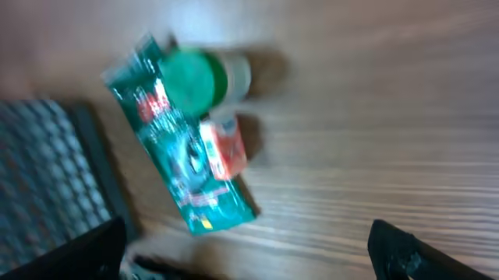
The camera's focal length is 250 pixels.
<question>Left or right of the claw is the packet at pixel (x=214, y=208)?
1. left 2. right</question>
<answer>1. left</answer>
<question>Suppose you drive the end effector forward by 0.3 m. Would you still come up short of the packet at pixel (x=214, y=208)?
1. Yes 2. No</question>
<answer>2. No</answer>
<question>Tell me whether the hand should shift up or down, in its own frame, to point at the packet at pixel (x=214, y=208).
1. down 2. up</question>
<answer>1. down</answer>
